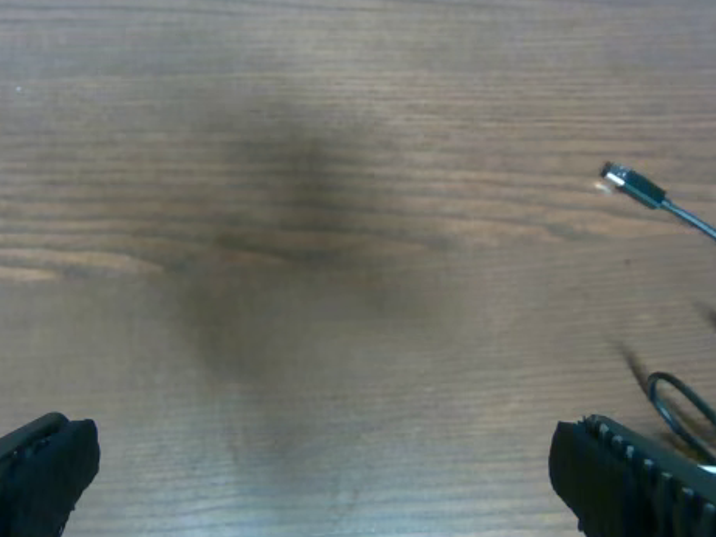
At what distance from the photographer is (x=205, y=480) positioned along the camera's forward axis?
0.262m

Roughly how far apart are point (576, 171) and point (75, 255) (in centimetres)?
32.6

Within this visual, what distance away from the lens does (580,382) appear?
0.994ft

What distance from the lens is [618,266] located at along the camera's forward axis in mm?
329

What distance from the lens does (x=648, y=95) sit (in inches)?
14.79

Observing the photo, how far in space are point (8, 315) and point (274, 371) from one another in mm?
156

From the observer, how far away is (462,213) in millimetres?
329

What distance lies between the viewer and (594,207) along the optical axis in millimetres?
341

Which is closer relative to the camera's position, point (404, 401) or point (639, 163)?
point (404, 401)

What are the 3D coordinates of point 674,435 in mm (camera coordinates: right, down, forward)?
(182, 96, 300)

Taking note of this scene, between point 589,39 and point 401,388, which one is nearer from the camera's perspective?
point 401,388

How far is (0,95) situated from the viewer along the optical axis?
0.317 metres

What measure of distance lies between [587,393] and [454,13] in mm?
283

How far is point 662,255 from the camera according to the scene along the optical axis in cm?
33.6

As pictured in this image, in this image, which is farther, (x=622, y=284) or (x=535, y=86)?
(x=535, y=86)

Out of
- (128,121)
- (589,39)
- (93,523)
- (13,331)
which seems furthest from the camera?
(589,39)

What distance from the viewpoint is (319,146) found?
332mm

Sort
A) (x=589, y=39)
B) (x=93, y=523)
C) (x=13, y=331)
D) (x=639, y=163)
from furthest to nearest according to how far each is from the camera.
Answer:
(x=589, y=39)
(x=639, y=163)
(x=13, y=331)
(x=93, y=523)

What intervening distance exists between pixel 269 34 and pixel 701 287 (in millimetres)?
334

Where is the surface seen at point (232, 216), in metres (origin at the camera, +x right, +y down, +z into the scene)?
(-0.078, -0.032, 0.310)

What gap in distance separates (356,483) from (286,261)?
131mm

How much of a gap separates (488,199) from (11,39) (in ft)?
1.126

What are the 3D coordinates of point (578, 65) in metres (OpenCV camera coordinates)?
(0.161, -0.149, 0.377)
